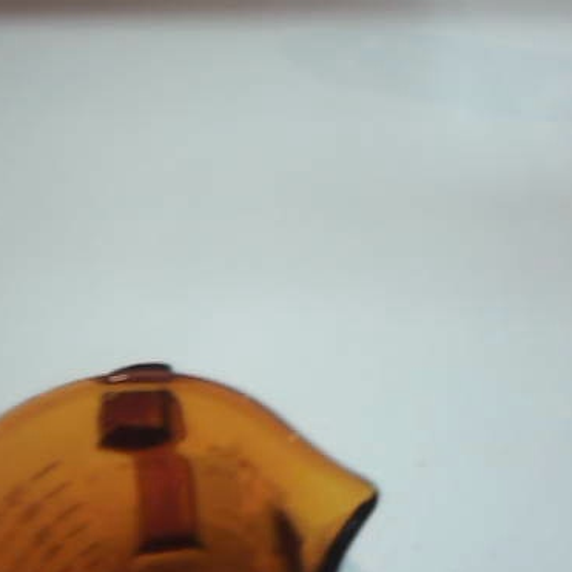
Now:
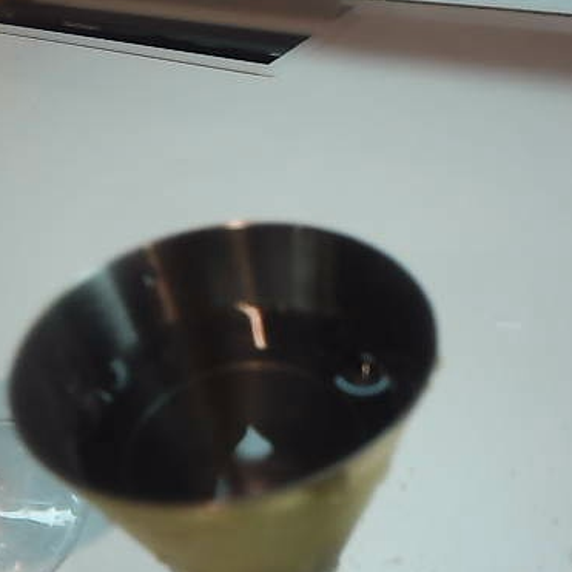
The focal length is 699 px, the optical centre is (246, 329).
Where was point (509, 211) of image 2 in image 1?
out of view
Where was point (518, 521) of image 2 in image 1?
out of view
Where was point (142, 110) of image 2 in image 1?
out of view
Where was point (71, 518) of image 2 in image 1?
out of view
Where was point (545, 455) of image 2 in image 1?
out of view
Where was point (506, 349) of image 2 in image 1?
out of view
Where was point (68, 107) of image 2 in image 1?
out of view
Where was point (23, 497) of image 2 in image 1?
out of view
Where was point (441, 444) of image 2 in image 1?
out of view
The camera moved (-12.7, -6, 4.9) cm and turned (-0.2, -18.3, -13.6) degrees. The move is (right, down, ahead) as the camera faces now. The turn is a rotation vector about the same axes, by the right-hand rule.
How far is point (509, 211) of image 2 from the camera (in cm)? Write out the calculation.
Match in image 1: out of view, so can't triangulate
Depth by eye ≈ 30.1 cm
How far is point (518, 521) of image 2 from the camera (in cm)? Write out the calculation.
Match in image 1: out of view, so can't triangulate
Depth by eye ≈ 18.8 cm
